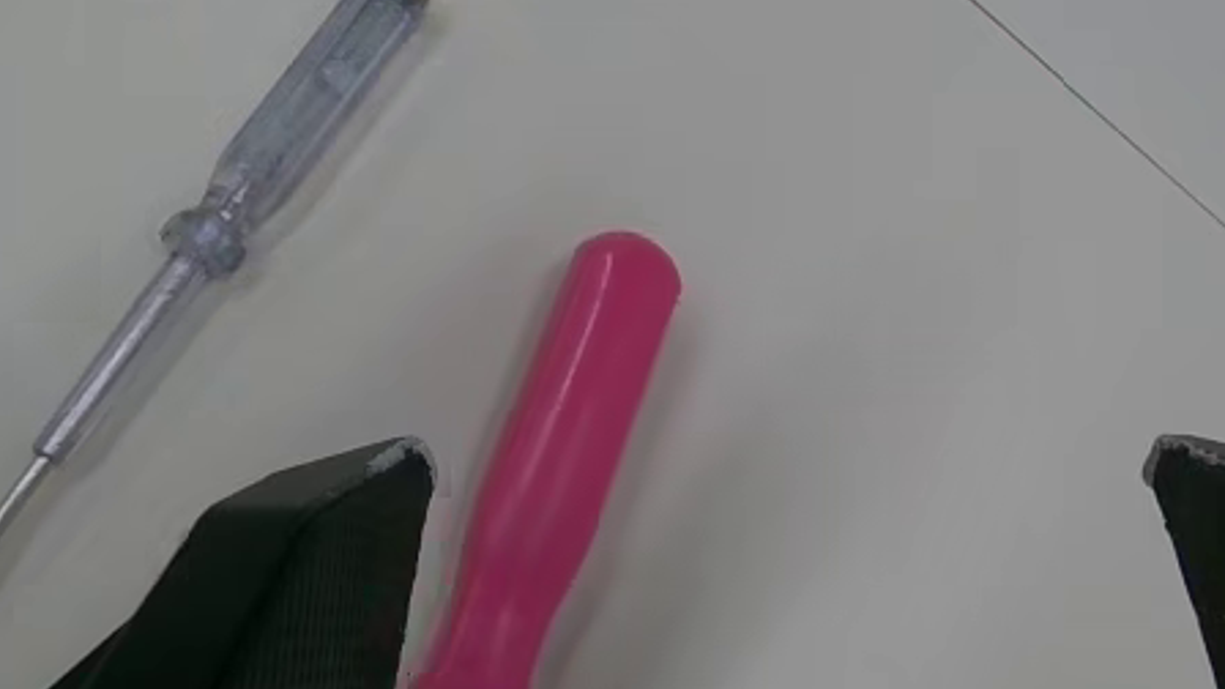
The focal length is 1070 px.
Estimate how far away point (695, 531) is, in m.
0.199
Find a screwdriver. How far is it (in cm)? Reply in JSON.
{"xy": [545, 477], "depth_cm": 17.7}
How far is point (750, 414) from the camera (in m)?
0.209
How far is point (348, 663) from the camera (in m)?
0.079
